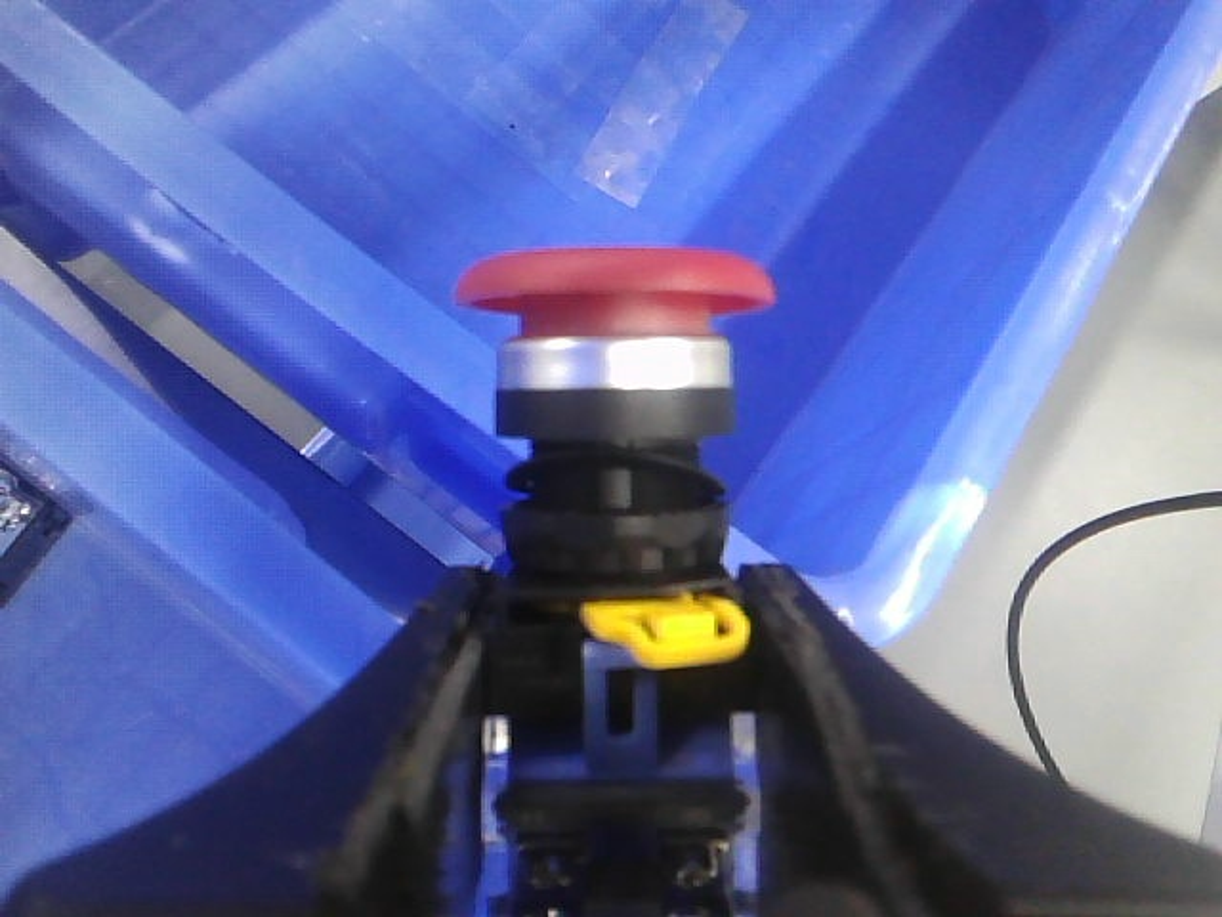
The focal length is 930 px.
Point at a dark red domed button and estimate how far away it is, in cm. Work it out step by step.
Location: (566, 291)
Edges: (455, 294), (774, 290)
Apparent size = √((774 - 455)² + (294 - 290)²) = 319 px
True size ≈ 3.8 cm
Depth = focal length × true size / apparent size = 930 × 3.8 / 319 = 11.1 cm
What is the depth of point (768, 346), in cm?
40.5
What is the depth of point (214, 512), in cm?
17.0
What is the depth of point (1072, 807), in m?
0.068
